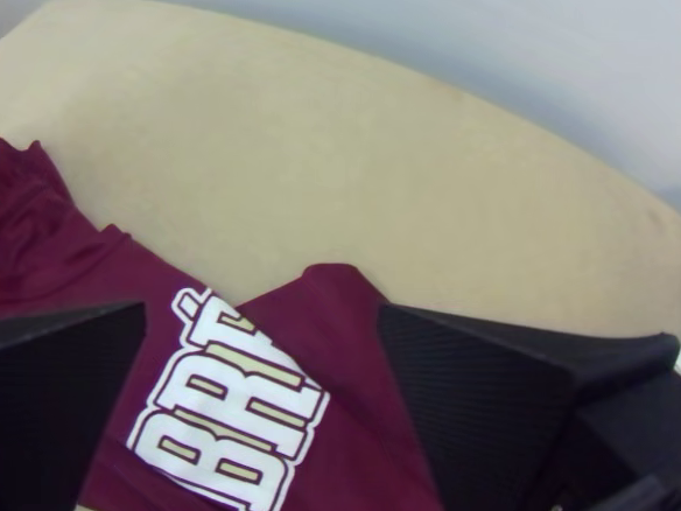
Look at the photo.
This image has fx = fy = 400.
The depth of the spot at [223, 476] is 7.5 in.
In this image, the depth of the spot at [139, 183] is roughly 11.2 in.
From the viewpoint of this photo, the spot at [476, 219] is 12.6 in away.
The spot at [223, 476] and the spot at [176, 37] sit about 16.9 in from each other.
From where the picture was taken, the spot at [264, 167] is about 12.2 in away.
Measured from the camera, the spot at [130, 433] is 7.4 in away.
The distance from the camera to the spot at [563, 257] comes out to 12.6 in.
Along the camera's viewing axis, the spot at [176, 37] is 14.8 in out.
